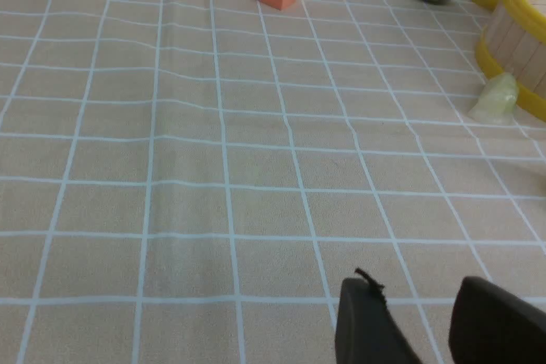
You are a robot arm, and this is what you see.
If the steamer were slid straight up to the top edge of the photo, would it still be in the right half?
Yes.
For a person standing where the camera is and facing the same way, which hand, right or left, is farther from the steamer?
Left.
